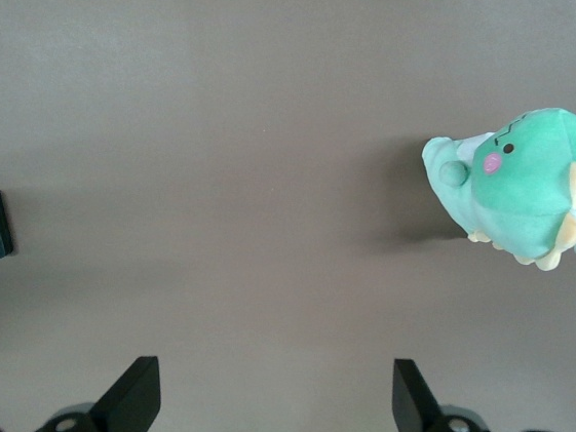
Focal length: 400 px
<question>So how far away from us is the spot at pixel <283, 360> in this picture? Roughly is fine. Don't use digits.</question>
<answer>Five hundred fifty-two millimetres.</answer>
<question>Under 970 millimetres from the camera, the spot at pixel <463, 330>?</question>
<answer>Yes.</answer>
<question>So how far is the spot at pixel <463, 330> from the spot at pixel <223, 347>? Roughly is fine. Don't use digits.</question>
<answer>Three hundred thirty-two millimetres.</answer>
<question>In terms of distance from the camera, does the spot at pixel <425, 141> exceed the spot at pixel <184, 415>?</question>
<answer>No.</answer>
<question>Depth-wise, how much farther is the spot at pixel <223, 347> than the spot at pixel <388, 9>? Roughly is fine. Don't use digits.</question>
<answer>One hundred thirty-one millimetres.</answer>
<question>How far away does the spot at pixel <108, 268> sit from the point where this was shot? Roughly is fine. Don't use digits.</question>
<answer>Five hundred seventeen millimetres.</answer>
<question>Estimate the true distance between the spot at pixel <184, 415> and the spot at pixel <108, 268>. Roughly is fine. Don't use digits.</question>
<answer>Two hundred forty-nine millimetres.</answer>
